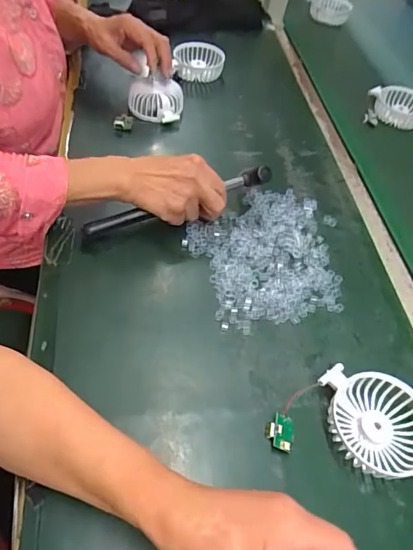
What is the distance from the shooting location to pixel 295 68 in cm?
78.9

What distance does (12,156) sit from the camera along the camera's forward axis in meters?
0.45

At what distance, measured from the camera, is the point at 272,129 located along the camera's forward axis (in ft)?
2.18

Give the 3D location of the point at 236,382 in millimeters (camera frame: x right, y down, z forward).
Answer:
(29, 107, 425)

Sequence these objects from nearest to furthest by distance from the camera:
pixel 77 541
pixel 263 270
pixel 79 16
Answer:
pixel 77 541
pixel 263 270
pixel 79 16

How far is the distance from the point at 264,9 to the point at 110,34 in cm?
38.9

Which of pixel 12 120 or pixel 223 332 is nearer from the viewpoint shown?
pixel 223 332

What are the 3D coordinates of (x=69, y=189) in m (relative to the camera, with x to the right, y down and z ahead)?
(-0.154, -0.096, 0.468)

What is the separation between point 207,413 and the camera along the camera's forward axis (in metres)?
0.41

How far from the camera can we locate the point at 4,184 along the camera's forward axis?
431 millimetres

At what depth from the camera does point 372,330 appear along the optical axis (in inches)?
18.67

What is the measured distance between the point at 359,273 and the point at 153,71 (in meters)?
0.45

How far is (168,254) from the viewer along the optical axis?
0.51 meters

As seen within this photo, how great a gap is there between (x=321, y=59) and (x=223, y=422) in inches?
32.42

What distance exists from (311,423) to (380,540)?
4.03 inches

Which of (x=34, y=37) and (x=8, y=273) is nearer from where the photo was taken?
(x=34, y=37)

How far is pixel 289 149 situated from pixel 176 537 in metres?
0.54

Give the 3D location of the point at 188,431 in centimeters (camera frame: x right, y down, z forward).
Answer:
(-1.7, 14.4, 39.2)

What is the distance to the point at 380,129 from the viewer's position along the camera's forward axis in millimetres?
735

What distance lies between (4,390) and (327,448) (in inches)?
11.37

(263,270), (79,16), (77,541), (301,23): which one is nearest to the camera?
(77,541)

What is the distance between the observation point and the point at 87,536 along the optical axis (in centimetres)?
33.4

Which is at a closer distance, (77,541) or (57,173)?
(77,541)
